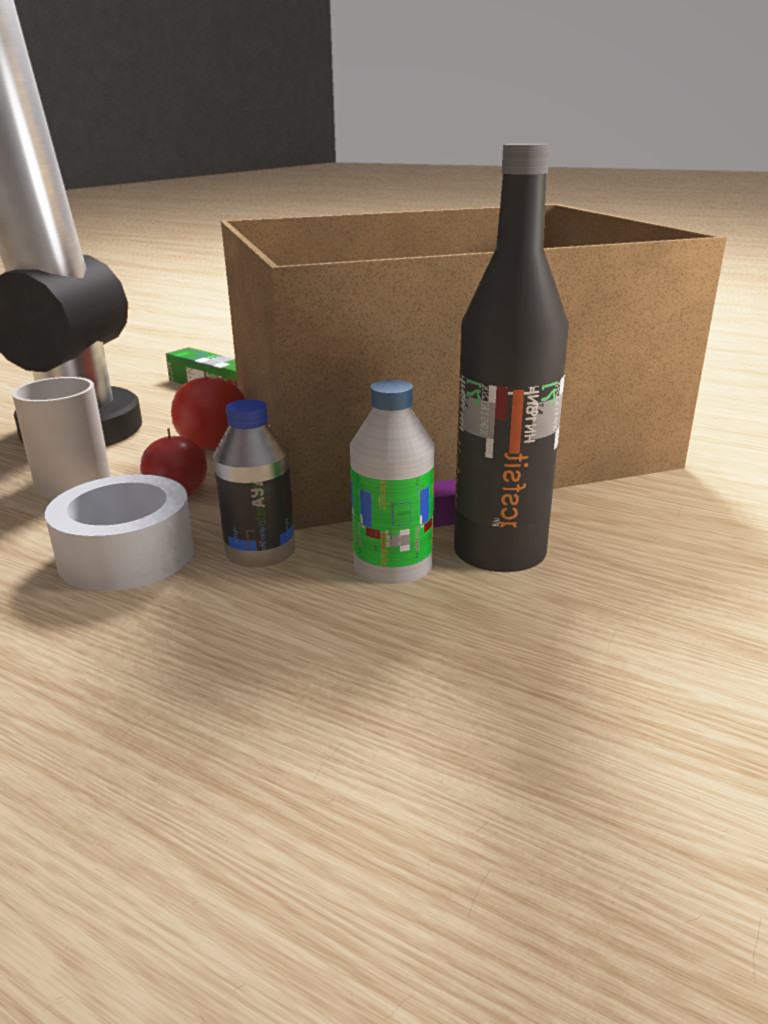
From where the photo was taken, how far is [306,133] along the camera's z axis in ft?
17.26

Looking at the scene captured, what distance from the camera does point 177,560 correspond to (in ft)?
2.00

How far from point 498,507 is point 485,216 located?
0.47 meters

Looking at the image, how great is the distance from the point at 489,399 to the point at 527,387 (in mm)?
28

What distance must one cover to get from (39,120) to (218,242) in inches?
58.94

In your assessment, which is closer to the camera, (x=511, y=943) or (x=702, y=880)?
(x=511, y=943)

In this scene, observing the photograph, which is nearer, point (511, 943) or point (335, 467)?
point (511, 943)

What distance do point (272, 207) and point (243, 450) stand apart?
2.66 m

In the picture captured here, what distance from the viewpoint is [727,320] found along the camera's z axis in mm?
1313

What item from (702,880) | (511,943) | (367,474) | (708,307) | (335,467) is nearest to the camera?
(511,943)

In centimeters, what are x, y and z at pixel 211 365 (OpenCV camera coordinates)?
(-21.9, -18.6, 98.3)

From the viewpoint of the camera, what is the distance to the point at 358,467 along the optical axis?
561 millimetres

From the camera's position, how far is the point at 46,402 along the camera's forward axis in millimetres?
687

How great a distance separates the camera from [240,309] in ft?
2.55

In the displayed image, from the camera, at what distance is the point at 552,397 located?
550mm

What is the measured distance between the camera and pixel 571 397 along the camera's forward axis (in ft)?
2.29

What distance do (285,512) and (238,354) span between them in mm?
307

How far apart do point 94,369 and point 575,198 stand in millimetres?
2781

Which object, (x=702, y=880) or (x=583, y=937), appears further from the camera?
(x=702, y=880)

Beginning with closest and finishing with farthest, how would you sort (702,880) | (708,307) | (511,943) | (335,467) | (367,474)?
(511,943) → (702,880) → (367,474) → (335,467) → (708,307)

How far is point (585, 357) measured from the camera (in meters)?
0.69

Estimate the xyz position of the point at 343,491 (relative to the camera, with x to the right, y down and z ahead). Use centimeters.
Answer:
(-3.5, -1.8, 66.9)

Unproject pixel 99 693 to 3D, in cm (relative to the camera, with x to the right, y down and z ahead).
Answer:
(-17.8, 11.3, 48.4)
